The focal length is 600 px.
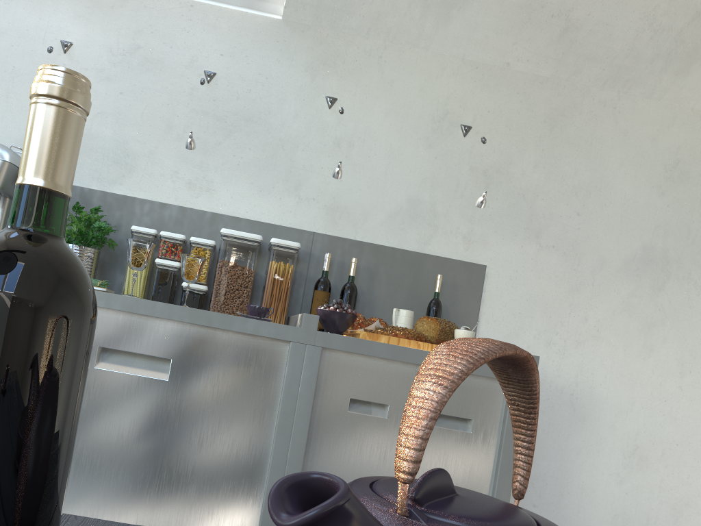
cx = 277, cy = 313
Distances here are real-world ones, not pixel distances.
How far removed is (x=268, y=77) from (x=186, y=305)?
1054 millimetres

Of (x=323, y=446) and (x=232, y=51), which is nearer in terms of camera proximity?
(x=323, y=446)

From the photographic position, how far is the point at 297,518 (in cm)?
20

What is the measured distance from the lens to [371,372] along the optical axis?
2.01m

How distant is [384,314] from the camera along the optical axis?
8.42 ft

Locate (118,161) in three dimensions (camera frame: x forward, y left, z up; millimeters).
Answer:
(2510, 657, 638)

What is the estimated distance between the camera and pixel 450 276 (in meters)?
2.59

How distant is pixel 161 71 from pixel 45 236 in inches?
94.9

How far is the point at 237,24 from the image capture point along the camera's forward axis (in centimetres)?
257

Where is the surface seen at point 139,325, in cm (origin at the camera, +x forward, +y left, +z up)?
(196, 45, -4)

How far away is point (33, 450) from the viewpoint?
34cm

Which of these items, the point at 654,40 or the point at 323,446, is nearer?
the point at 323,446

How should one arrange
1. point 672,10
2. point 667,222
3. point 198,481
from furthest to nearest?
point 667,222, point 672,10, point 198,481

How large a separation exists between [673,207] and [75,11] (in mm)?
2741

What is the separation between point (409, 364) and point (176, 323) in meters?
0.79

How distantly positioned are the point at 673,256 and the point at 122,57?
256 cm

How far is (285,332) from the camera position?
1972 millimetres

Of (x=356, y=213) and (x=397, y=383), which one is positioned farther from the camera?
(x=356, y=213)

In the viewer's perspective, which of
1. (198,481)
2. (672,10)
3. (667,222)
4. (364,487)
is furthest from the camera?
(667,222)

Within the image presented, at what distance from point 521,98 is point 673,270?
1.02 meters

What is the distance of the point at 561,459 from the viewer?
2.62m

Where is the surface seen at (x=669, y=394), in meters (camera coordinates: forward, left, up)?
(2.67, -1.75, -0.36)

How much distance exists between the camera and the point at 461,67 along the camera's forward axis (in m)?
2.63
